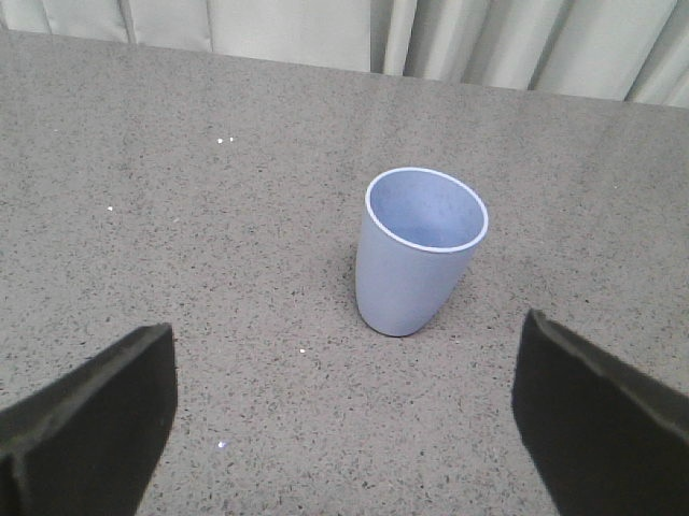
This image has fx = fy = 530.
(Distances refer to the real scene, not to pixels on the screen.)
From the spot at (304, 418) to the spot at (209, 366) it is 71mm.
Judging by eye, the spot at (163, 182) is 464mm from the camera.
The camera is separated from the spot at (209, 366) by 344mm.
